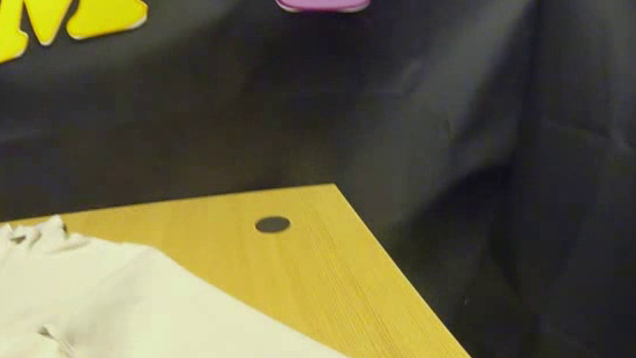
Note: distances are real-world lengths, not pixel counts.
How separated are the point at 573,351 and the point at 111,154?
916 mm

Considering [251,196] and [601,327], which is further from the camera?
[251,196]

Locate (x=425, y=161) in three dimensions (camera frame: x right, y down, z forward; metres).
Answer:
(0.206, -0.042, 0.693)

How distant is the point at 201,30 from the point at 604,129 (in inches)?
26.41

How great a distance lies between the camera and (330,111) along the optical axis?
2.195ft

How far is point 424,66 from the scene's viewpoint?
653mm

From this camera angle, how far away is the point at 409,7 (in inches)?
23.85

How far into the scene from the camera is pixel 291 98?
64.5 cm

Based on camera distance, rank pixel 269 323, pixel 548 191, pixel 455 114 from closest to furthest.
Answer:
pixel 269 323, pixel 548 191, pixel 455 114

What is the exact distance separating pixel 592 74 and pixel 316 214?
53.2 cm

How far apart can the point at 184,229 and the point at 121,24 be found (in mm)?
415

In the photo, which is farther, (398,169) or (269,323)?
(398,169)

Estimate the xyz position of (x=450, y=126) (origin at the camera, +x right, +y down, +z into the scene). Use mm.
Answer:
(250, -119, 670)

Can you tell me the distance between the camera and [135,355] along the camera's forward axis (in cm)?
28.6

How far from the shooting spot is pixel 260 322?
0.336 metres

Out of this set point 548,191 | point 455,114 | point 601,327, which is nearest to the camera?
point 601,327

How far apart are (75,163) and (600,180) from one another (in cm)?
91.0

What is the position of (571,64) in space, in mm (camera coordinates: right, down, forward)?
(420, -243, 499)

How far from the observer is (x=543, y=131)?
58.1cm

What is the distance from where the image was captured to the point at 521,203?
0.639 meters

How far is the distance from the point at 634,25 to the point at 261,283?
26.62 inches

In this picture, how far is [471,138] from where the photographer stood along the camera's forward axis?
2.196 feet
